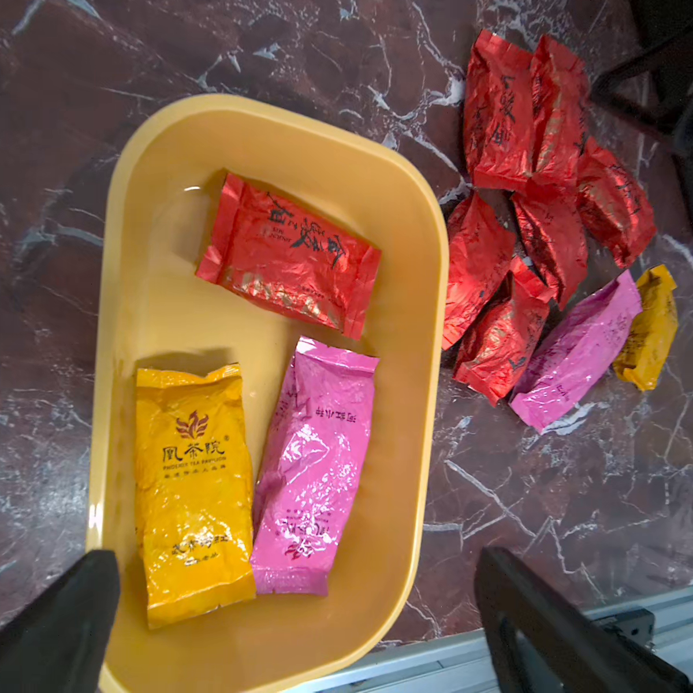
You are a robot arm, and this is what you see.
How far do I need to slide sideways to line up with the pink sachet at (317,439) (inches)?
0.5 inches right
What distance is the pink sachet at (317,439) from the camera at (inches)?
8.5 inches
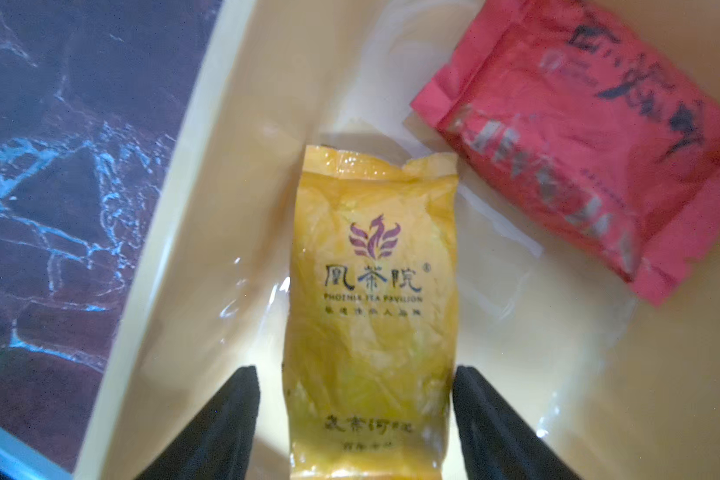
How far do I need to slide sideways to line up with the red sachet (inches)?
2.6 inches right
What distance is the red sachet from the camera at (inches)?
3.3 inches
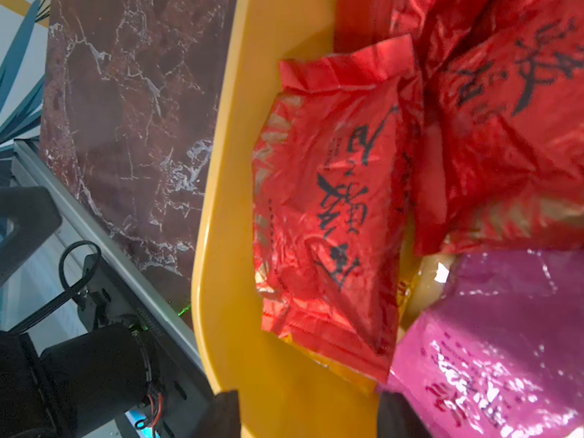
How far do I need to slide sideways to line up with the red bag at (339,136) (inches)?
0.4 inches right
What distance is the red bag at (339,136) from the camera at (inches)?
4.5 inches
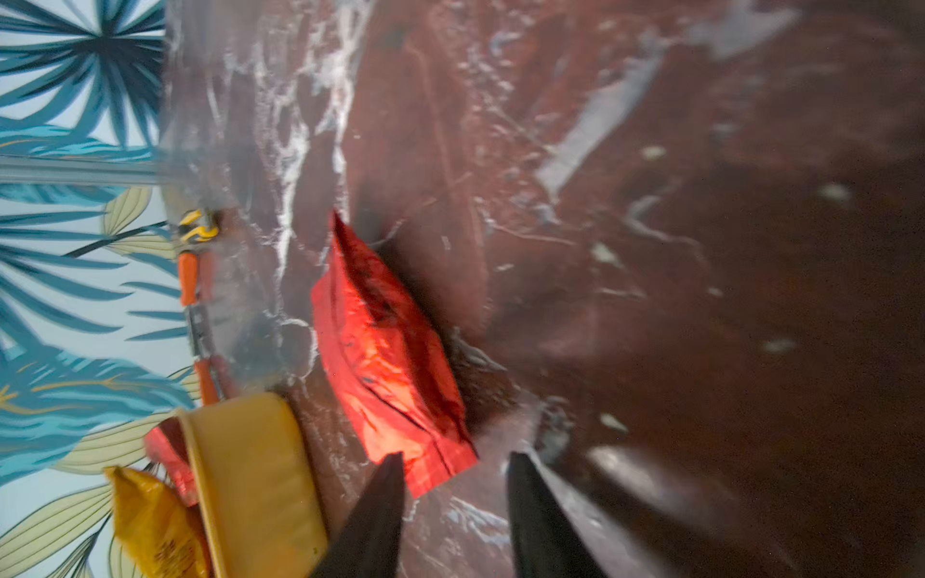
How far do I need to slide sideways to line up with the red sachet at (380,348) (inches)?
1.0 inches left
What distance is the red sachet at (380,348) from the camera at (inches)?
4.2 inches
